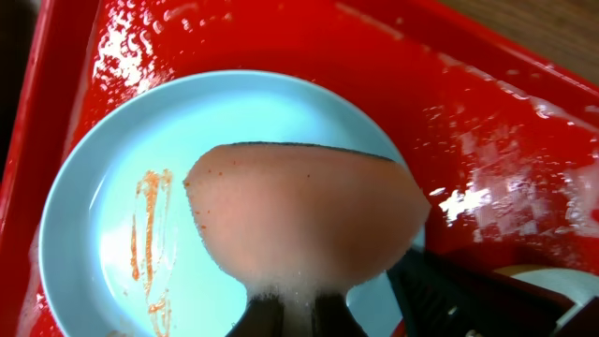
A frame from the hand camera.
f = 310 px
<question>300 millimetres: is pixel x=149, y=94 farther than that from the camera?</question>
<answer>no</answer>
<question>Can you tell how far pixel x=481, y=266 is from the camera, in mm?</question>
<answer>196 millimetres</answer>
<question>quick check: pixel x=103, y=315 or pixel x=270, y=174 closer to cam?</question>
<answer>pixel x=270, y=174</answer>
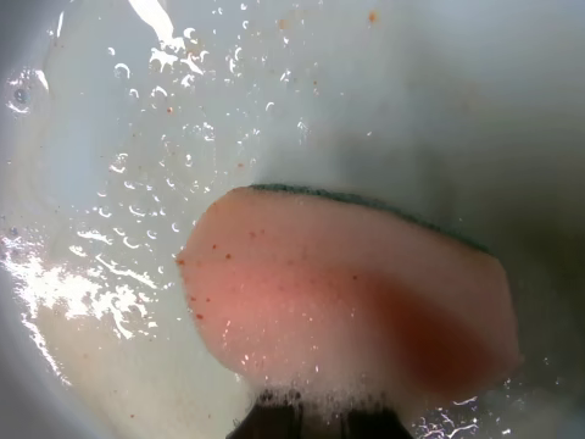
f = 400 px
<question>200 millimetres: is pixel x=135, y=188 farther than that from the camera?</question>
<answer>no</answer>
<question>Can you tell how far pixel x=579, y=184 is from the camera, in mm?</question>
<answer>86 millimetres</answer>
